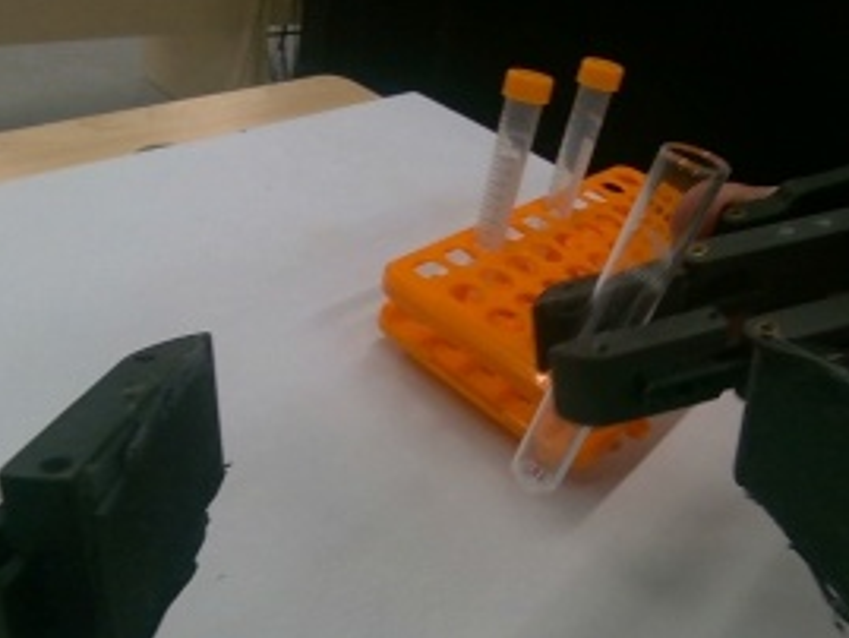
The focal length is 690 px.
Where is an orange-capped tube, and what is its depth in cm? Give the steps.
Pixel: (528, 86)
Edges: (496, 247), (531, 70)
Size in pixels = sqrt((531 - 496)^2 + (247 - 70)^2) = 180 px
True size: about 8.3 cm
Depth = focal length * true size / size in pixels = 690 * 8.3 / 180 = 31.8 cm
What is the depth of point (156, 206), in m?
0.407
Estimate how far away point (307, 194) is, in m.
0.451
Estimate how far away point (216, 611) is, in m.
0.230
